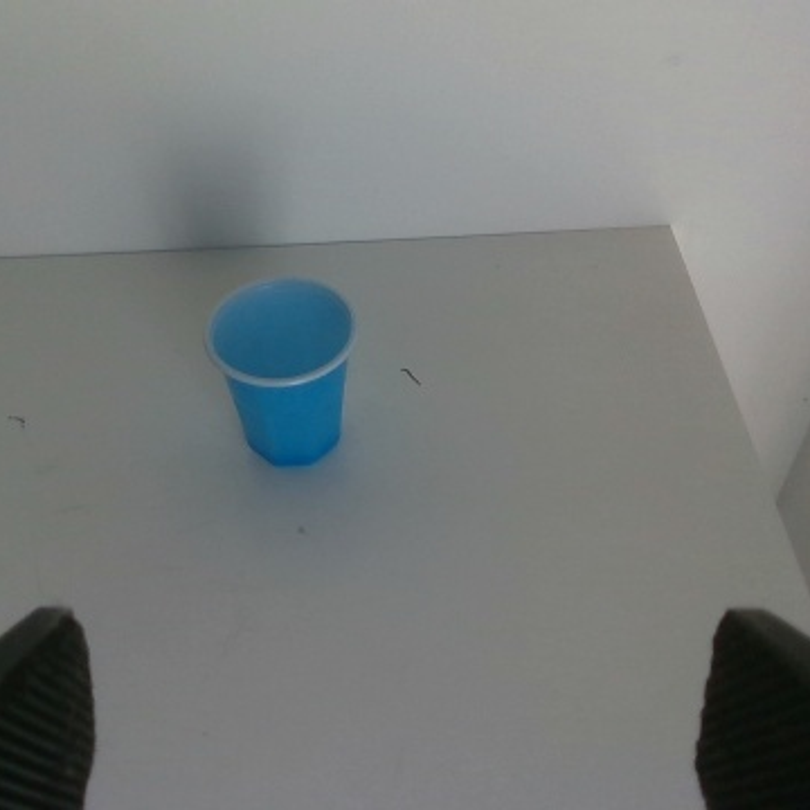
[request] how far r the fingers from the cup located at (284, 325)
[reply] Estimated at 39.0 cm.
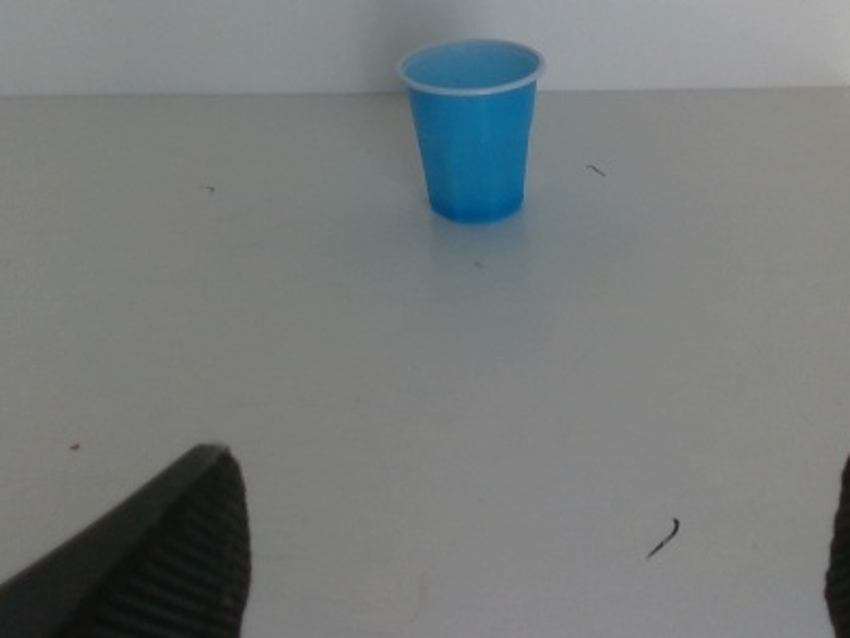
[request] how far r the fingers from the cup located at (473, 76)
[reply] Estimated at 39.3 cm.
